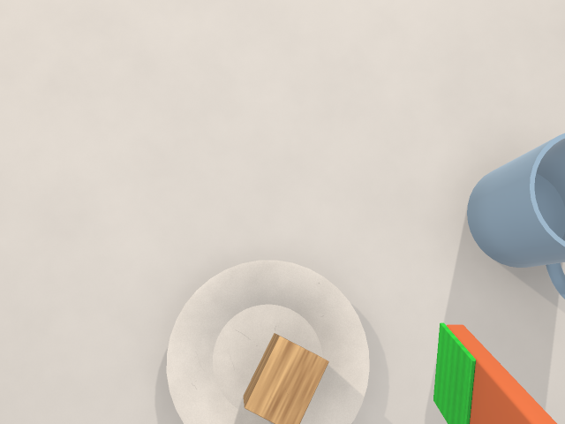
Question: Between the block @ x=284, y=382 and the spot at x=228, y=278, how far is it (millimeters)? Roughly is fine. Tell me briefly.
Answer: They're about 88 millimeters apart.

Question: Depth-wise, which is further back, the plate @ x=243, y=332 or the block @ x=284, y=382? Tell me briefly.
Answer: The more distant is the plate.

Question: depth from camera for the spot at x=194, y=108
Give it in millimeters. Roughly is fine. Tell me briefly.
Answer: That's 455 millimeters.

